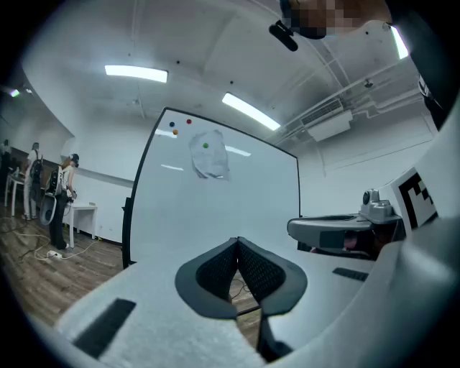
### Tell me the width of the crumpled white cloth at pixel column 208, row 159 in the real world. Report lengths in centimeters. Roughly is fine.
22 centimeters

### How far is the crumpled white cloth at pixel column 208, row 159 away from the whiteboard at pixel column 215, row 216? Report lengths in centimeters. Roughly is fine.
34 centimeters

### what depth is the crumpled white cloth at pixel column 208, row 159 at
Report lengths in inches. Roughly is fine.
25 inches

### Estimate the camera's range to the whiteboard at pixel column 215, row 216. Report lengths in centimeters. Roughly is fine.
60 centimeters

